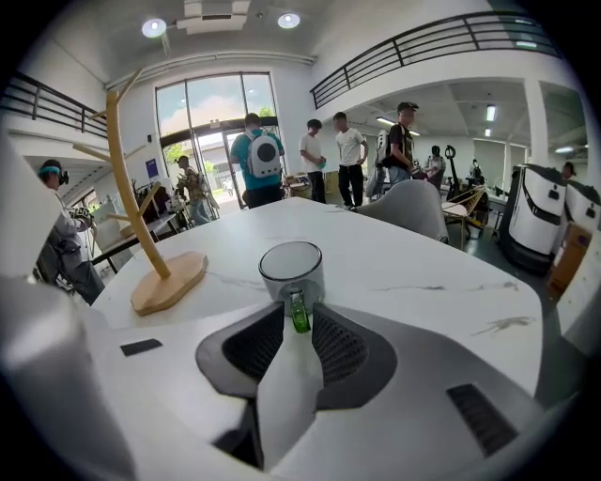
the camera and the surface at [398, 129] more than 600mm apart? yes
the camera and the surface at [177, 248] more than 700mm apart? no
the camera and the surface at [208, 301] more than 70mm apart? yes
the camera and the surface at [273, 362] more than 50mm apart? yes
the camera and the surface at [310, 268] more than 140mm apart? no
